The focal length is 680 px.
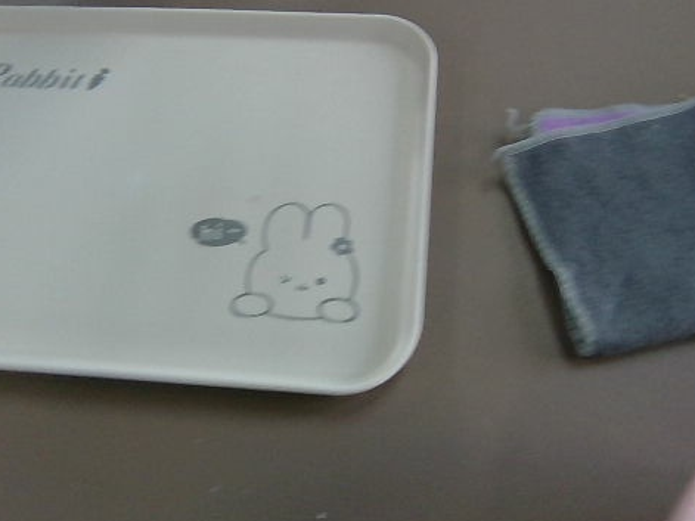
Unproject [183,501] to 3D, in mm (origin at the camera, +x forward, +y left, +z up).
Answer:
(288, 68, -100)

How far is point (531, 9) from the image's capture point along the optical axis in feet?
1.324

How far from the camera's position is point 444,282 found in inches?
12.88

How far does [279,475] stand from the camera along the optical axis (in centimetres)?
29.1

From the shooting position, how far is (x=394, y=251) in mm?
333

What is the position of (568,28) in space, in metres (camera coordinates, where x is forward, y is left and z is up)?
(0.396, -0.130, 0.136)

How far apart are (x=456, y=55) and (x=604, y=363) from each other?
19.1 cm

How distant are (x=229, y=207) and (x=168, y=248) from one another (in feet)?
0.121

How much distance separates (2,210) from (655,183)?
33.4 centimetres

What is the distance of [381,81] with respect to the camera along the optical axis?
0.381 meters

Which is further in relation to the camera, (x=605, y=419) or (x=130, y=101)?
(x=130, y=101)

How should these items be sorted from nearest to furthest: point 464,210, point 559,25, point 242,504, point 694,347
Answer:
1. point 242,504
2. point 694,347
3. point 464,210
4. point 559,25

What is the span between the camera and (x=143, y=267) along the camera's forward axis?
336 millimetres

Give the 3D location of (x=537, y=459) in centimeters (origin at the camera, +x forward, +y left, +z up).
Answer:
(29.0, -7.9, -8.3)

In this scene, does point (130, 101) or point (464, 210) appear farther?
point (130, 101)

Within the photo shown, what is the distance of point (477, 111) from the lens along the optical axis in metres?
0.371

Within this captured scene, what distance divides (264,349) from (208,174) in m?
0.103

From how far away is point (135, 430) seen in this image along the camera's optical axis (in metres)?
0.302

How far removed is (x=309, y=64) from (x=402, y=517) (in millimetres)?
246

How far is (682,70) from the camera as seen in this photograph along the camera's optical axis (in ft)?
1.241

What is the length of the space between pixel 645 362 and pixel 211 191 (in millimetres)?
224

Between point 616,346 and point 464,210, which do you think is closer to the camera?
point 616,346

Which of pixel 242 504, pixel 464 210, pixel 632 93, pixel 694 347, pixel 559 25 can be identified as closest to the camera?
pixel 242 504
